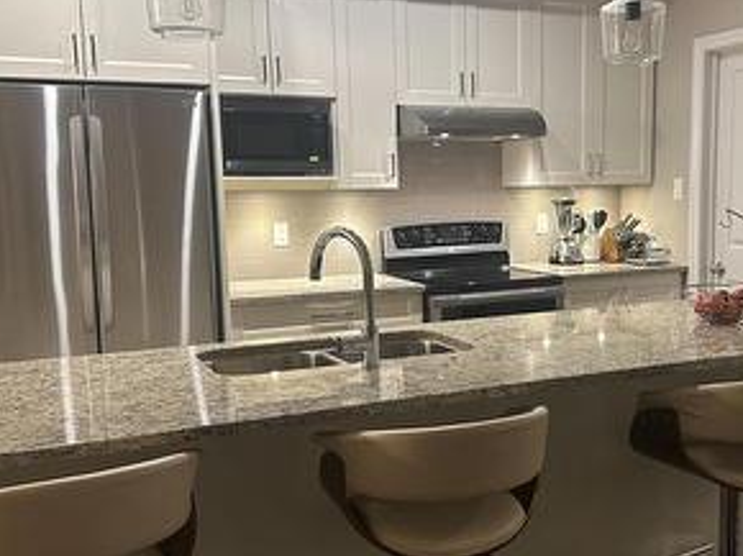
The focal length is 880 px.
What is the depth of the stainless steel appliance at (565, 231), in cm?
504.7
